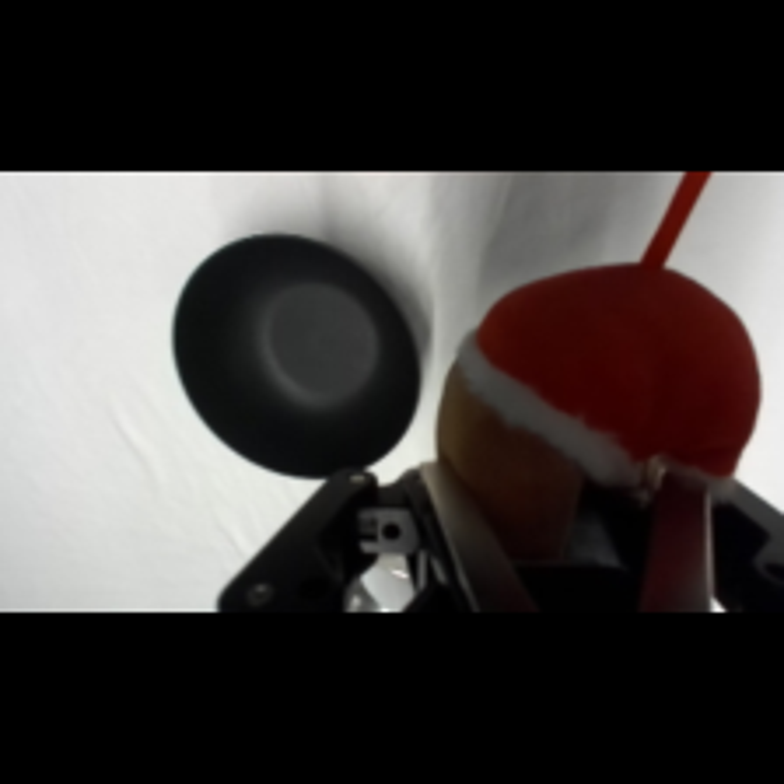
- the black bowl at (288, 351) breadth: 17.3 cm.
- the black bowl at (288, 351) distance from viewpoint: 34.2 cm.
